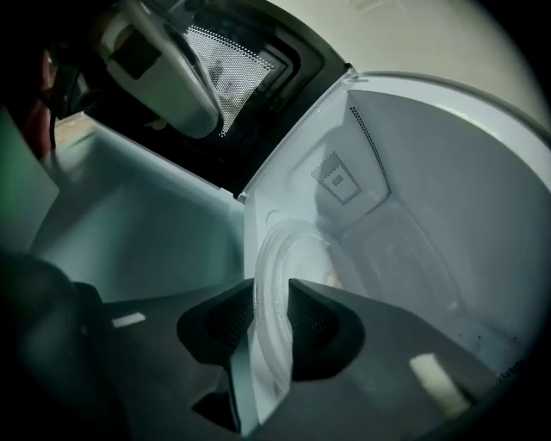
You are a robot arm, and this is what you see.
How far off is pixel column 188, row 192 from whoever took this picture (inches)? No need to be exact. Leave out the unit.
7
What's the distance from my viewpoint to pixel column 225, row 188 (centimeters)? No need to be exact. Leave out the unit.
21
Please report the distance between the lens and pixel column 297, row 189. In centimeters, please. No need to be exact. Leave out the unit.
23
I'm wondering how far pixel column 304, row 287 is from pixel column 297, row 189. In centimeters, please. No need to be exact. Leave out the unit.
17
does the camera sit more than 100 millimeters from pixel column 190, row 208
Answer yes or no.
Yes
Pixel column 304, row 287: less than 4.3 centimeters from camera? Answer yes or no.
No
